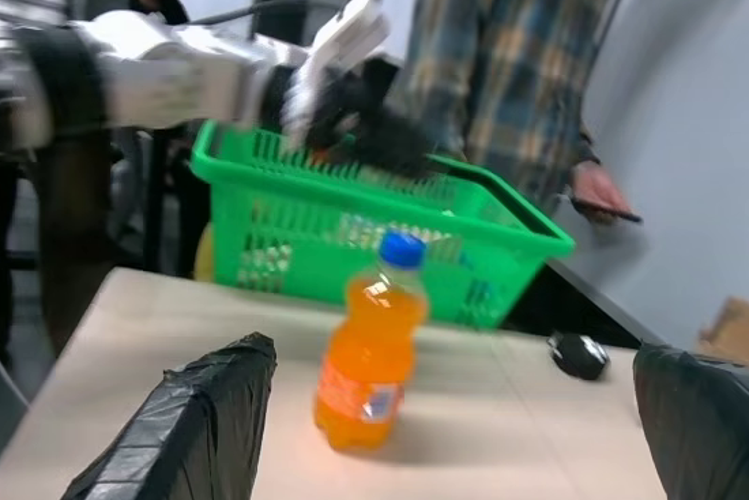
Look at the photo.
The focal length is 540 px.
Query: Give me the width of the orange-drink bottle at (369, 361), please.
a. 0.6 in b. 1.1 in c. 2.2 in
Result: c. 2.2 in
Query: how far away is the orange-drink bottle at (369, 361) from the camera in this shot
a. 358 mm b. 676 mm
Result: a. 358 mm
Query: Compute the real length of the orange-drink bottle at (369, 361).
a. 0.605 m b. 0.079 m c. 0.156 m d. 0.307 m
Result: c. 0.156 m
